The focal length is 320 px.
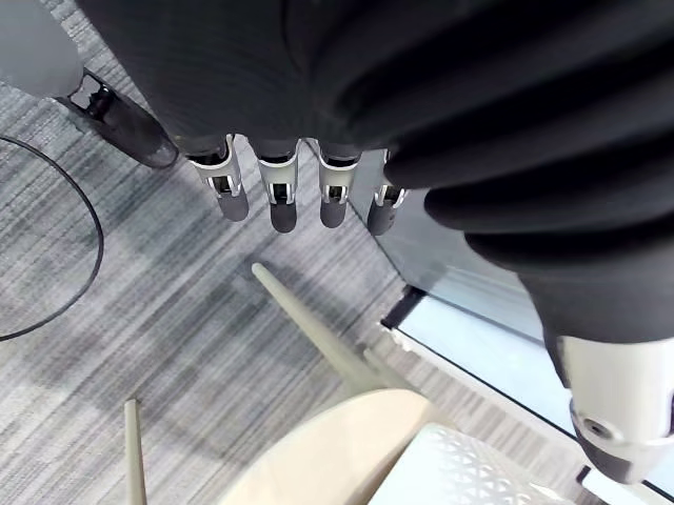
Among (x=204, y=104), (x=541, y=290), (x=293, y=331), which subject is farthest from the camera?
(x=293, y=331)

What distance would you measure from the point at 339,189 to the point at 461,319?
69.5 cm

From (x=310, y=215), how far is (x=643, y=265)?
65.1 centimetres

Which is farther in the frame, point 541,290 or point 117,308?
point 117,308

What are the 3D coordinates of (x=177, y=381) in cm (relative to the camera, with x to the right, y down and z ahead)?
(-34.1, 24.3, 64.9)

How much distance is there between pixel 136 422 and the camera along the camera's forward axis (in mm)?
565

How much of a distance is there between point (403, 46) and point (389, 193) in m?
0.086

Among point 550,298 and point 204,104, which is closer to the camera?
point 204,104

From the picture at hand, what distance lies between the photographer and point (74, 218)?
49.5 centimetres

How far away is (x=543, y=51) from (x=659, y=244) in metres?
0.050

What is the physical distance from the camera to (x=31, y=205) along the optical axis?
466 mm

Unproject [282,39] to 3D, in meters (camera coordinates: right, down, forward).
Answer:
(-0.009, -0.034, 0.048)

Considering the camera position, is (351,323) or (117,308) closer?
(117,308)

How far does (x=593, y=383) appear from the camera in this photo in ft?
0.380

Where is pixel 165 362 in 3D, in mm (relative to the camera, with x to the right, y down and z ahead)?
(-353, 197, 627)

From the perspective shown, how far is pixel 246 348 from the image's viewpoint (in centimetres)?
70.7

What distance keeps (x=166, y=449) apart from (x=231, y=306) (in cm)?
34.0

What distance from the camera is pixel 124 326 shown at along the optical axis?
22.58 inches

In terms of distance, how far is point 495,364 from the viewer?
0.643m

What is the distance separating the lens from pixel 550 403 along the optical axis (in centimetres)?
55.0

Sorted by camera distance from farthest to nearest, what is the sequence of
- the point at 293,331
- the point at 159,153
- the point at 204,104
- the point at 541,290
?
the point at 293,331
the point at 159,153
the point at 541,290
the point at 204,104

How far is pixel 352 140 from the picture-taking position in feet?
0.220

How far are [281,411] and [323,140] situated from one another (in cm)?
85.2
